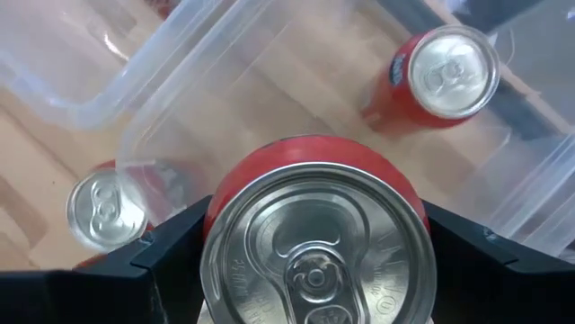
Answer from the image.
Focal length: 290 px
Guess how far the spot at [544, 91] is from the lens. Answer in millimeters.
294

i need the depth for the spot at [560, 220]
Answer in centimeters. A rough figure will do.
30

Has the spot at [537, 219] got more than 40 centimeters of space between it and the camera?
No

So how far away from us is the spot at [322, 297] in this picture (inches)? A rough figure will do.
3

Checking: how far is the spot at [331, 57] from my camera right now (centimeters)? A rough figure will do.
30

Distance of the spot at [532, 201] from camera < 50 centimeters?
Yes

